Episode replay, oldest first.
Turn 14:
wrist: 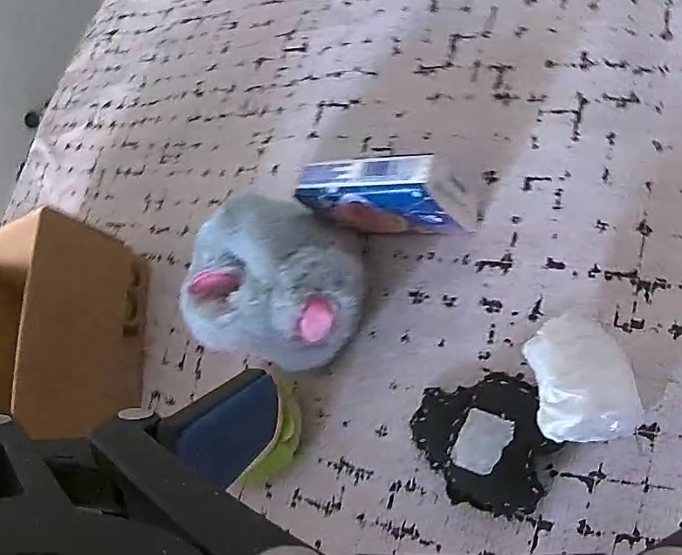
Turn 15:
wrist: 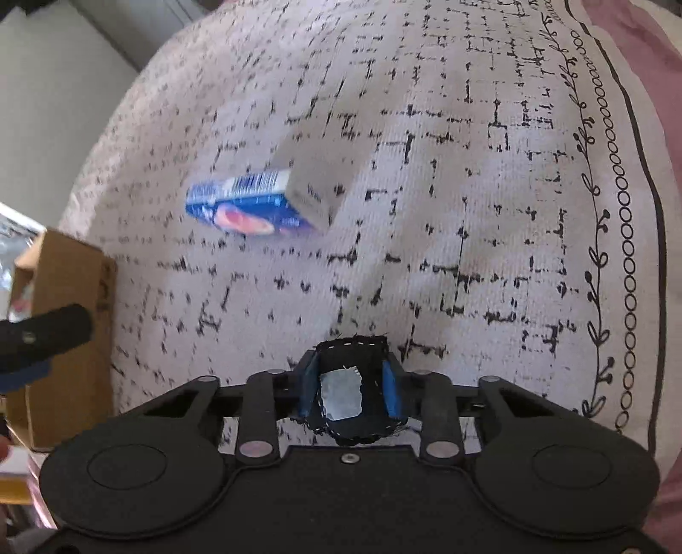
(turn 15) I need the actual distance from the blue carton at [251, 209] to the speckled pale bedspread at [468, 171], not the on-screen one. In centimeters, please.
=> 12.6 cm
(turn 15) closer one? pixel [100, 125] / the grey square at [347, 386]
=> the grey square at [347, 386]
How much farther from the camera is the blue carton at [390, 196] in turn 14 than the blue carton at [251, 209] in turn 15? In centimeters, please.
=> 11.9 cm
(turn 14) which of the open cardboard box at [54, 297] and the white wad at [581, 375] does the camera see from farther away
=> the open cardboard box
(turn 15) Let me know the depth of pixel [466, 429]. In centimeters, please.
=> 12.5 cm
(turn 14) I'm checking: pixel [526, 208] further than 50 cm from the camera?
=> no
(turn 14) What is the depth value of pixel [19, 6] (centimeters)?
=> 140.7 cm
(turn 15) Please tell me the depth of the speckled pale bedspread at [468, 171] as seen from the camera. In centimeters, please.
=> 17.3 cm
